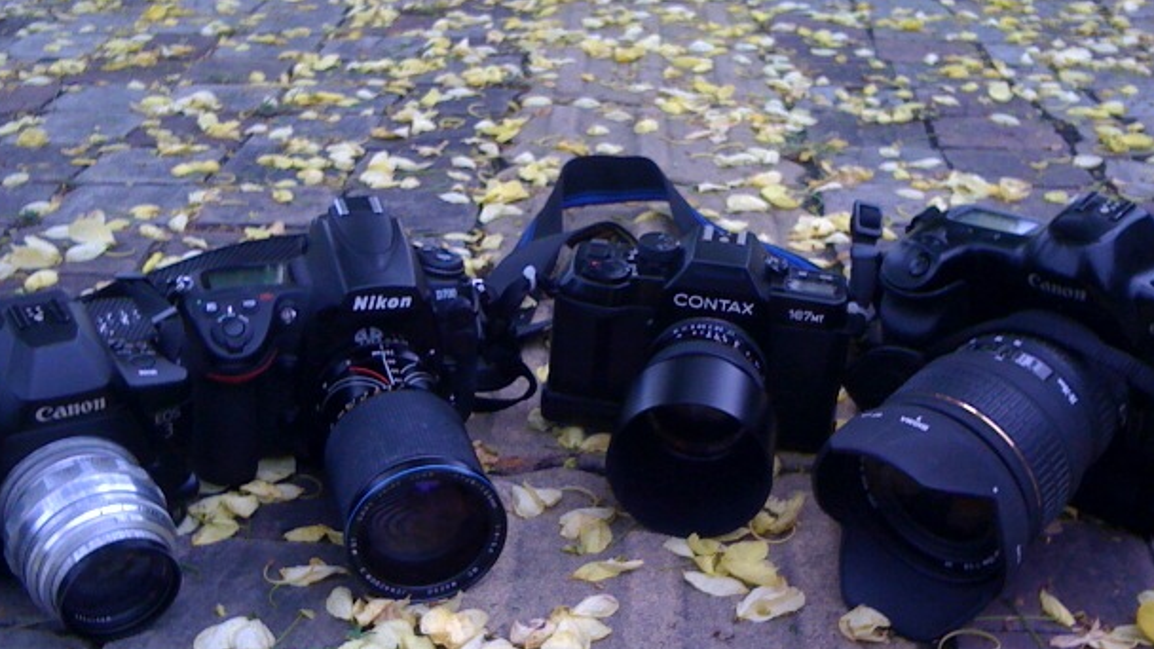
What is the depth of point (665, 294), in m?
0.645
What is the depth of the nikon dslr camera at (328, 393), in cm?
59.7
